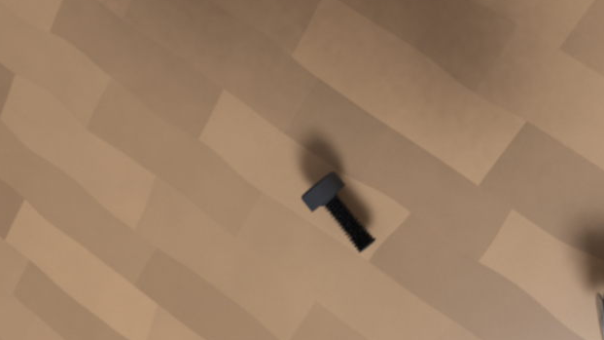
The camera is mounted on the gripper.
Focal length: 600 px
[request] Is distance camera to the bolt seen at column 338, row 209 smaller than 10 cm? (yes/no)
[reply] no
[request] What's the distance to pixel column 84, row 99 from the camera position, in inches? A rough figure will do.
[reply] 10
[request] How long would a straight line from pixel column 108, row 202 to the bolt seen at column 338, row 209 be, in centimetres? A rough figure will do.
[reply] 10
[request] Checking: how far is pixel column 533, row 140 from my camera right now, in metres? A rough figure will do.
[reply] 0.19
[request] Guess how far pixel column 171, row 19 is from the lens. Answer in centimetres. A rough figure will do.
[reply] 23
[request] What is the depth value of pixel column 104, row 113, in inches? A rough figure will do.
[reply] 10
